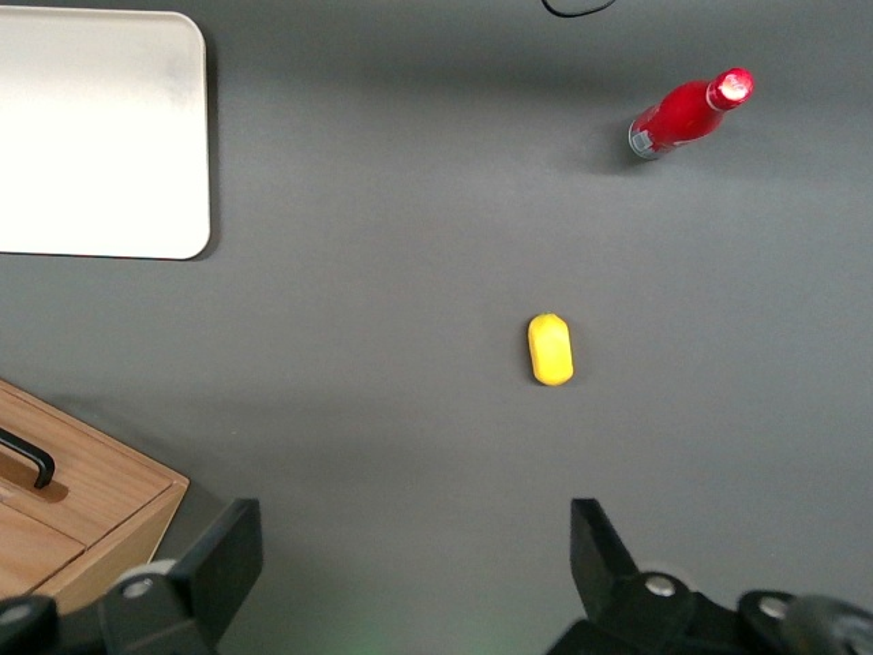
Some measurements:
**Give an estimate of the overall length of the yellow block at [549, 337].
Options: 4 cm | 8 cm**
8 cm

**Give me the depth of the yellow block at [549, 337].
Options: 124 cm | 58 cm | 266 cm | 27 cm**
58 cm

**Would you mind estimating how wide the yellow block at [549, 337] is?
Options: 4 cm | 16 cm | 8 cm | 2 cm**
4 cm

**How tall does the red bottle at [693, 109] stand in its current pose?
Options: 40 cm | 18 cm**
18 cm

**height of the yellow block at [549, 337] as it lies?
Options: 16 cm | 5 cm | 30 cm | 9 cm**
5 cm

